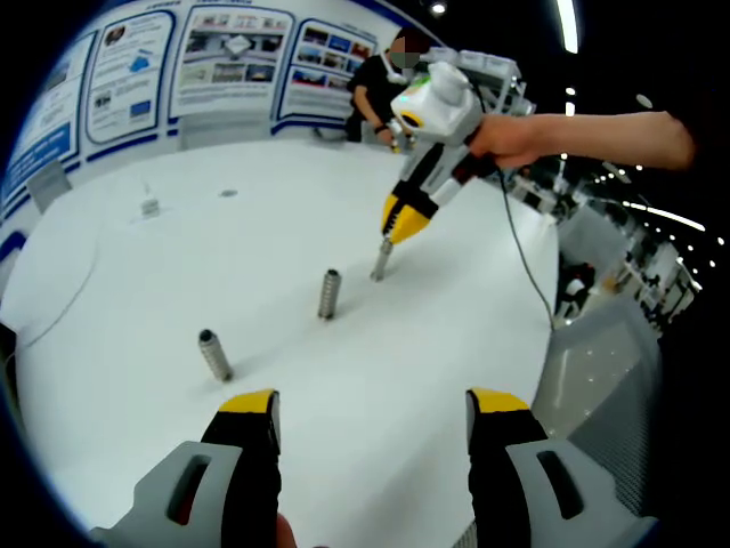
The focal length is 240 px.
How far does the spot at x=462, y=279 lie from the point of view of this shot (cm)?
37.0
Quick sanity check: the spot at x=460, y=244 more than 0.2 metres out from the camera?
Yep.
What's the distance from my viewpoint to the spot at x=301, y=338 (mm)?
219
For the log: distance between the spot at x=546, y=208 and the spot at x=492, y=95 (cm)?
309.0
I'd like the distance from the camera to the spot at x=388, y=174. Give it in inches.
30.7
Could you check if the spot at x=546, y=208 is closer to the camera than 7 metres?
Yep.
